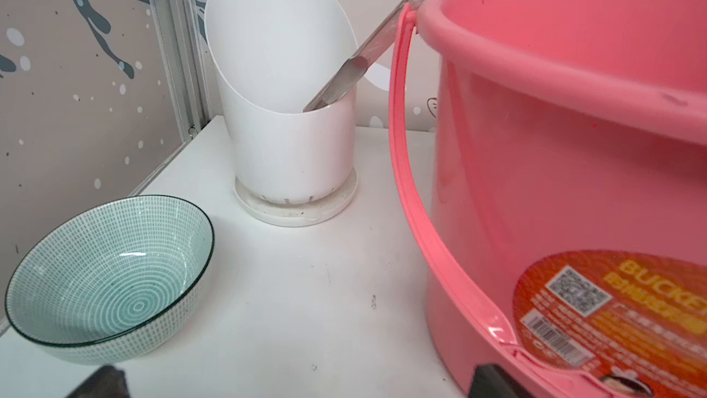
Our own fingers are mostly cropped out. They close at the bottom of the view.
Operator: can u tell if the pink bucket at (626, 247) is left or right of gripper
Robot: right
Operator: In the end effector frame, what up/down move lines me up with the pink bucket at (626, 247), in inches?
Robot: 0.9 up
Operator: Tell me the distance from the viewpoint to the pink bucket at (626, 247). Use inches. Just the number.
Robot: 4.0
